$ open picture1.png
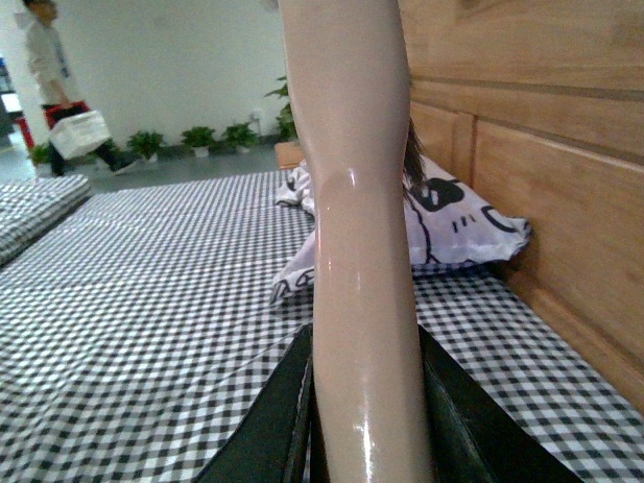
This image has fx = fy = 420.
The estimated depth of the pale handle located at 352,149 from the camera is 0.11 m.
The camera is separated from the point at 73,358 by 0.61 m.
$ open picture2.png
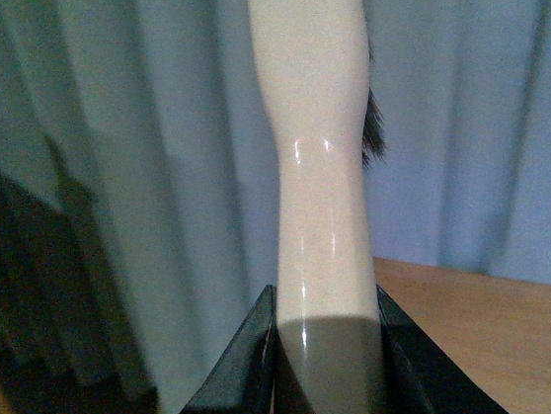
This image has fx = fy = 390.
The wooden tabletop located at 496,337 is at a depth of 0.46 m.
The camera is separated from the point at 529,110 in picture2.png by 0.46 m.
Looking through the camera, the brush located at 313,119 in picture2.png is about 0.10 m away.
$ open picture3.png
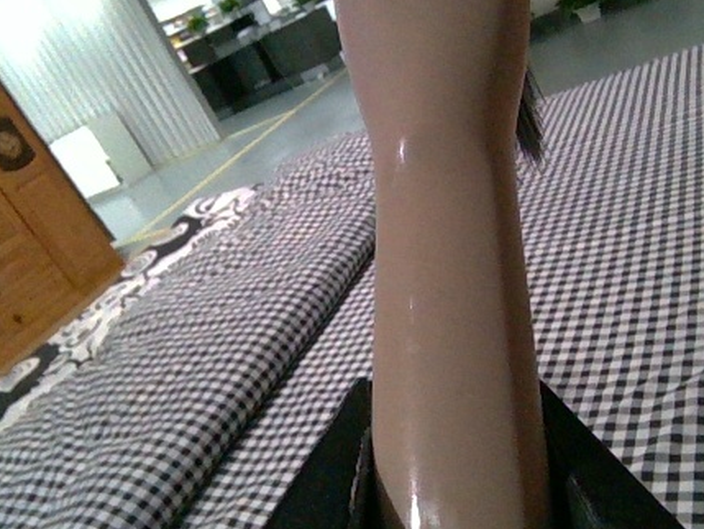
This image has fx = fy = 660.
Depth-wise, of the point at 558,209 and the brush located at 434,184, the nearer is the brush located at 434,184.
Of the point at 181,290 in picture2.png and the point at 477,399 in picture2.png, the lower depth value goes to the point at 477,399 in picture2.png.
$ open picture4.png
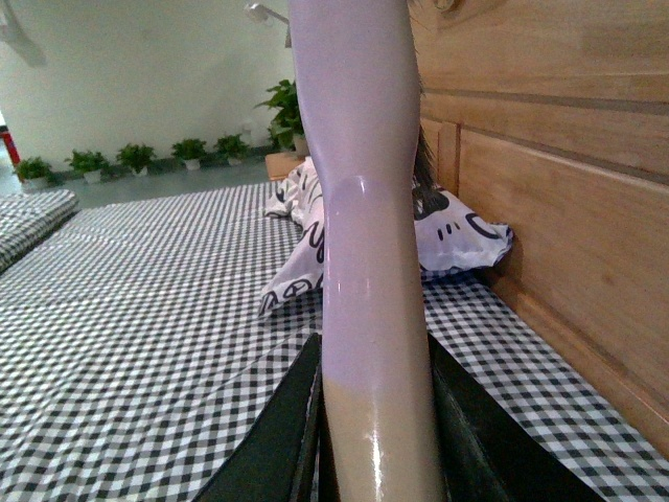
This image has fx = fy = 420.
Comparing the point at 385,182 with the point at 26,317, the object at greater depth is the point at 26,317.
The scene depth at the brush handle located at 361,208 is 0.10 m.
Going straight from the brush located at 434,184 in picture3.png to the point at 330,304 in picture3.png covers 1.01 m.
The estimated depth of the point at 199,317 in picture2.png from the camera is 0.72 m.
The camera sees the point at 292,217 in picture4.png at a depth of 1.04 m.
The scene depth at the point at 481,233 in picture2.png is 0.55 m.
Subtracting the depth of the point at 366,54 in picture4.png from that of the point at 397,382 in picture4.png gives -0.03 m.
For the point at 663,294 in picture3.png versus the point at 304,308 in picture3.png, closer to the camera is the point at 663,294 in picture3.png.
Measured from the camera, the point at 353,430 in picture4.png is 0.08 m away.
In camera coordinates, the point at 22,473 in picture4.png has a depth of 0.45 m.
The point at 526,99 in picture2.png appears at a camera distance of 0.46 m.
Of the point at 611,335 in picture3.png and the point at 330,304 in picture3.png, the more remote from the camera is the point at 330,304 in picture3.png.
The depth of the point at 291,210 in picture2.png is 0.09 m.
